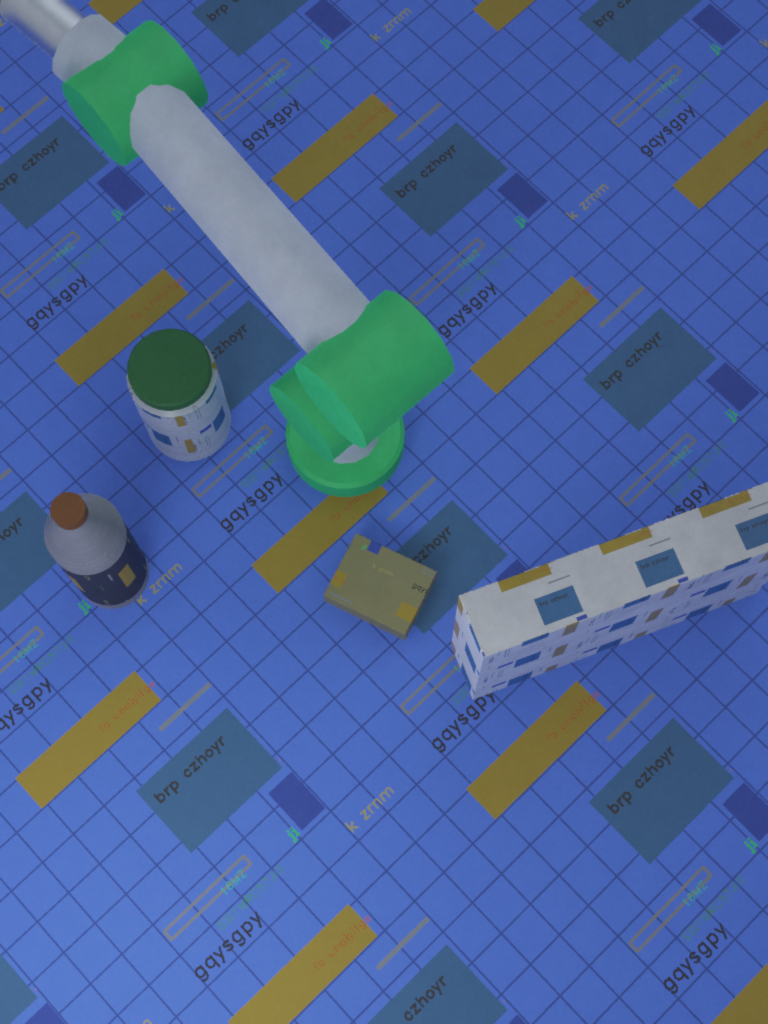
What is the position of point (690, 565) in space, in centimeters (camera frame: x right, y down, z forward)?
(25.8, 4.5, 129.5)

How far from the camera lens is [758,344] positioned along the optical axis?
1570mm

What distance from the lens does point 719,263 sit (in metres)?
1.60

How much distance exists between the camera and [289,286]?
4.146 feet

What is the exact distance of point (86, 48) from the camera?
4.465ft

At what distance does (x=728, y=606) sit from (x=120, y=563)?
1.912 ft

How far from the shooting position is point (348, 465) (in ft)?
4.92

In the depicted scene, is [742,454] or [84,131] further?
[84,131]

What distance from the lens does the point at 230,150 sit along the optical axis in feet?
4.37

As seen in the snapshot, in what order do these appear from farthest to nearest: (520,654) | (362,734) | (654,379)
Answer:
1. (654,379)
2. (362,734)
3. (520,654)

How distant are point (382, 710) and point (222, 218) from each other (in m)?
0.49

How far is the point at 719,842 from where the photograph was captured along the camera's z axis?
1.43 m

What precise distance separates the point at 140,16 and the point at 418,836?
3.070 ft

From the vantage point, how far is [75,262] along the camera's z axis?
160.4cm

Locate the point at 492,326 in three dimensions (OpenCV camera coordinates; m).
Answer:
(0.111, -0.191, 1.578)

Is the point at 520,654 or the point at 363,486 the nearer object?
the point at 520,654

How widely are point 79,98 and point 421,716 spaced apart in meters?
0.65
